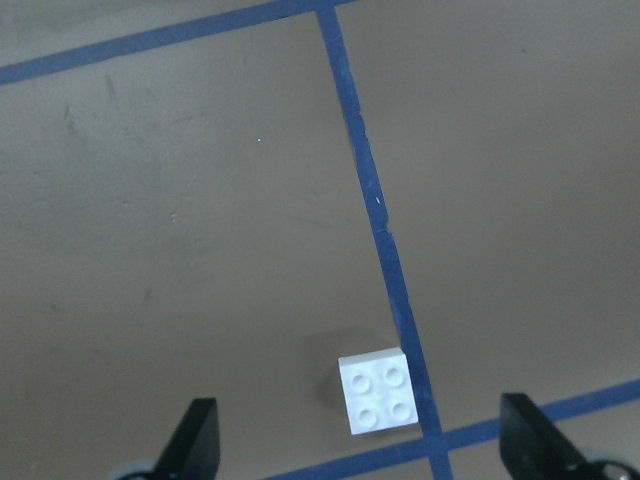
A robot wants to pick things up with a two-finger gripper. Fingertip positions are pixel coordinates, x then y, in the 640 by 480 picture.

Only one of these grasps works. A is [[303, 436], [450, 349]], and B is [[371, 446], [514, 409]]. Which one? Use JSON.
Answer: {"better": "A", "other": "slips"}

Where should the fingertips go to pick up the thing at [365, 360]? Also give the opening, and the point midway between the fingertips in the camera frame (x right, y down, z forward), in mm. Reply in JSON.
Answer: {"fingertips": [[321, 395], [429, 376]], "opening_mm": 54, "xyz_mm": [26, 72, 230]}

